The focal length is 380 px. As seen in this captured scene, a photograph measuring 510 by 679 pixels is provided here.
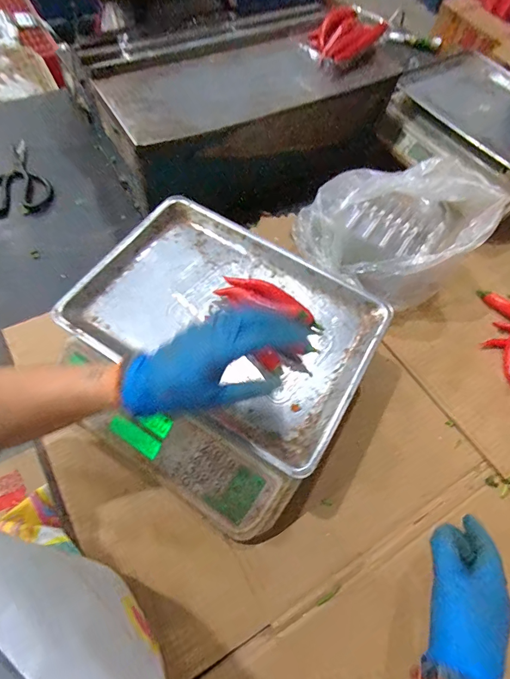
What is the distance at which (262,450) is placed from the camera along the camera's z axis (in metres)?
0.38

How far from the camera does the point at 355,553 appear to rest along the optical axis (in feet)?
1.49

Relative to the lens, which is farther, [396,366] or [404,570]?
[396,366]

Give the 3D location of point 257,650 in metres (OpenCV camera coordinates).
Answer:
(0.002, 0.328, 0.405)

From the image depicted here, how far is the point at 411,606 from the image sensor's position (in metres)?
0.44

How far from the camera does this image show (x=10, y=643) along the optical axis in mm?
172

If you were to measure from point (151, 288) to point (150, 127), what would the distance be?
260 mm

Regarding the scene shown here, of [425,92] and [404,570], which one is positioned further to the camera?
[425,92]

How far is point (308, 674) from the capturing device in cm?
40.2

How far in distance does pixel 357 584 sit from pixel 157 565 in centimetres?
22.7

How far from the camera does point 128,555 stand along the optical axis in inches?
16.85

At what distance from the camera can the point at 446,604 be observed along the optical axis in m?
0.33

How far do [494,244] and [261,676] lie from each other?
0.74 m

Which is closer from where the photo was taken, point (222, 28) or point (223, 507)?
point (223, 507)

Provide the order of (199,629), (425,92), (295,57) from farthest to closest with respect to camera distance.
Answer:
(425,92), (295,57), (199,629)

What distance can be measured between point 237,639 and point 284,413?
0.24 m

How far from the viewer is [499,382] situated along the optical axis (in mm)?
566

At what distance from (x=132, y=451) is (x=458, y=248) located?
1.605ft

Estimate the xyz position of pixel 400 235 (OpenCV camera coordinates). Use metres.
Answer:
(0.227, -0.163, 0.605)

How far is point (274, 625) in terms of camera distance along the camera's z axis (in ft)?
1.36

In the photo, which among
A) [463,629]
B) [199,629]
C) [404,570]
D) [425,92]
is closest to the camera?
[463,629]

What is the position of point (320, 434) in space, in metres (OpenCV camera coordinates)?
(0.068, 0.099, 0.400)

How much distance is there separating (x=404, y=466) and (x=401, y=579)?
5.02 inches
